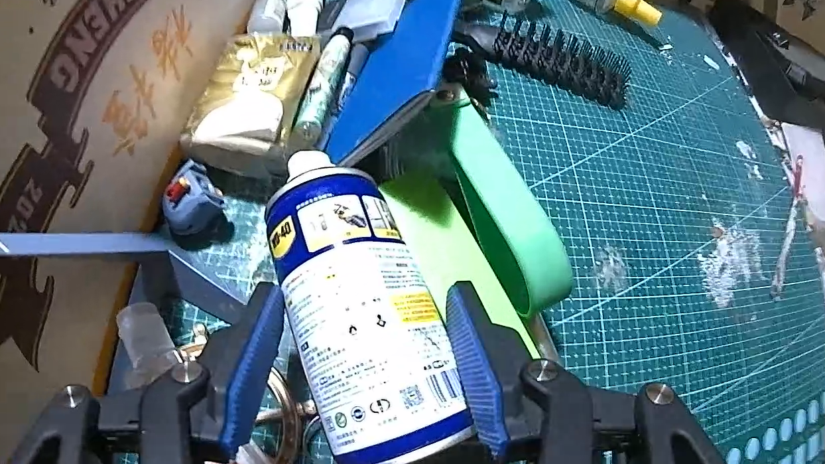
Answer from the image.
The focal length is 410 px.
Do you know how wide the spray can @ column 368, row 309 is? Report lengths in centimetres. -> about 4 centimetres
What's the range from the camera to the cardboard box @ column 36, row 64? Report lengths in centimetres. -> about 8 centimetres
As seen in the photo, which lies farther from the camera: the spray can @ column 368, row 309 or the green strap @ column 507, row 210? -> the green strap
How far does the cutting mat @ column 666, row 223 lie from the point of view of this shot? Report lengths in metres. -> about 0.18 metres
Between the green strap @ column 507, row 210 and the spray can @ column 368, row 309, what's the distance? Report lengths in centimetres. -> about 6 centimetres
